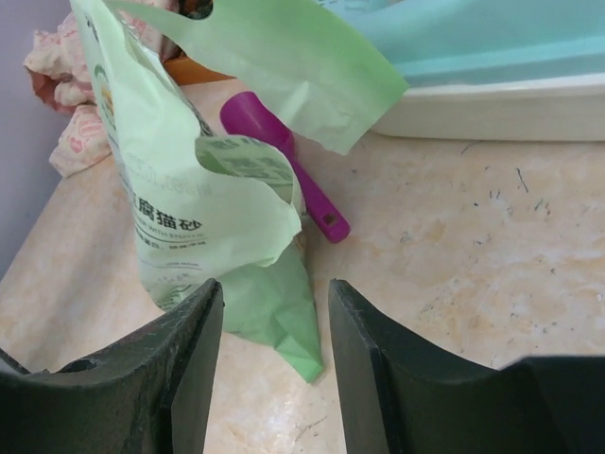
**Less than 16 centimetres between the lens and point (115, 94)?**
nope

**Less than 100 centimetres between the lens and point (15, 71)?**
yep

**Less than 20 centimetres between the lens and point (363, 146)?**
nope

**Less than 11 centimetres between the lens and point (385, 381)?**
yep

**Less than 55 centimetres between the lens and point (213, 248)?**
yep

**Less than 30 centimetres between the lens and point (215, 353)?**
yep

